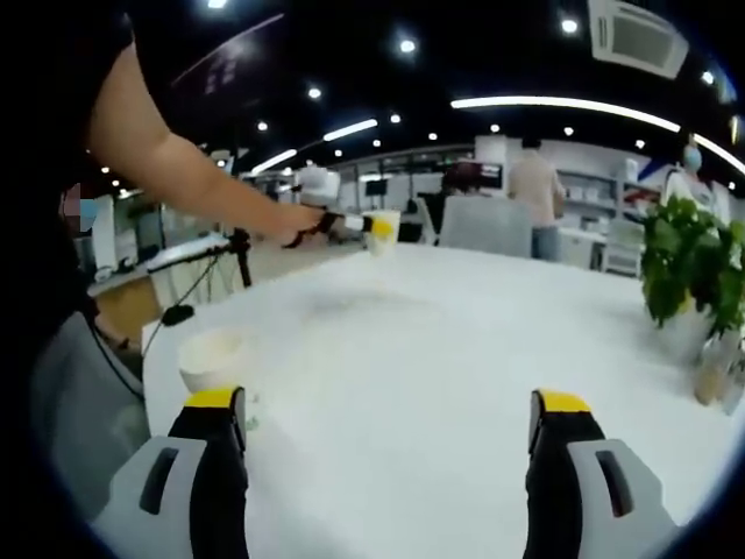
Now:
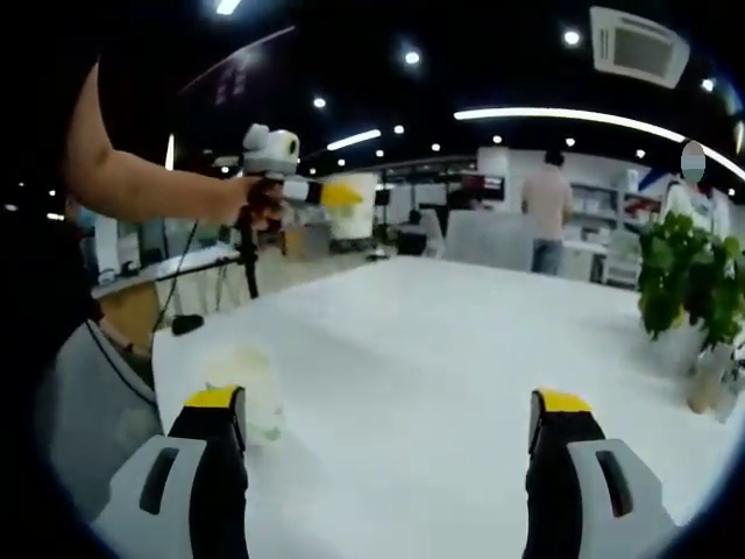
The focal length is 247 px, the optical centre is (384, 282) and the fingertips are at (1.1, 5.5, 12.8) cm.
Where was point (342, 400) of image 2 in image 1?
[331, 387]
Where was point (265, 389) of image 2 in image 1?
[249, 377]
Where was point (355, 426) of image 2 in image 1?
[343, 415]
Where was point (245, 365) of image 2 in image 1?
[231, 352]
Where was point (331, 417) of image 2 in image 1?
[318, 405]
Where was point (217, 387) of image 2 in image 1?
[201, 378]
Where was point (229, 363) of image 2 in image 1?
[217, 352]
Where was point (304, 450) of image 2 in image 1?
[287, 439]
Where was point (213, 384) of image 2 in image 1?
[190, 372]
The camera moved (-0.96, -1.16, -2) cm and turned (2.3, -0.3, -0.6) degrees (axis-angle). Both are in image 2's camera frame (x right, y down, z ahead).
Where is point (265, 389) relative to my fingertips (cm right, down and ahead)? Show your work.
In image 1: (249, 377)
Lens distortion: too large to triangulate
Estimated depth ≈ 18.8 cm
Right of the camera ≈ -10.6 cm
Down from the camera ≈ 9.5 cm
From the fingertips = (right, down, depth) − fingertips = (-10.6, 9.5, 18.8) − (1.1, 5.5, 12.8) = (-11.7, 4.0, 6.0) cm
If I closed now, would that point be between the fingertips? no
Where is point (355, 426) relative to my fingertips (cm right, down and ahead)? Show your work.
In image 1: (343, 415)
Lens distortion: too large to triangulate
Estimated depth ≈ 25.4 cm
Right of the camera ≈ -3.4 cm
Down from the camera ≈ 16.9 cm
From the fingertips = (right, down, depth) − fingertips = (-3.4, 16.9, 25.4) − (1.1, 5.5, 12.8) = (-4.5, 11.4, 12.6) cm
If I closed now, would that point be between the fingertips? no
